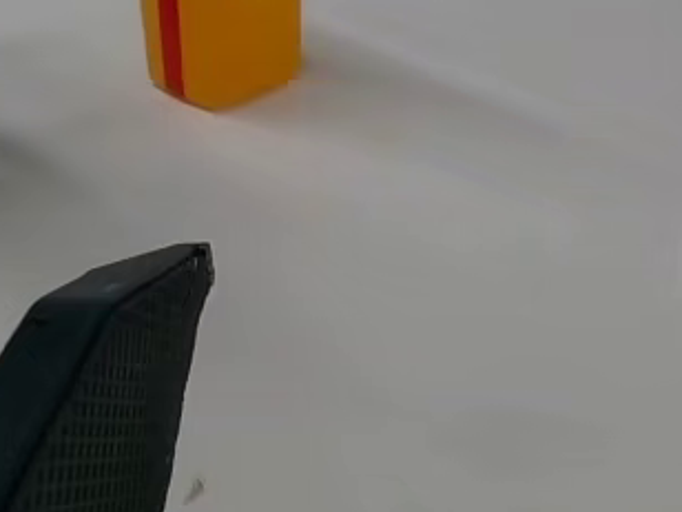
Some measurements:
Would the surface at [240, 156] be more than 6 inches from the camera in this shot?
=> yes
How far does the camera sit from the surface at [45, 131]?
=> The camera is separated from the surface at [45, 131] by 0.335 meters.
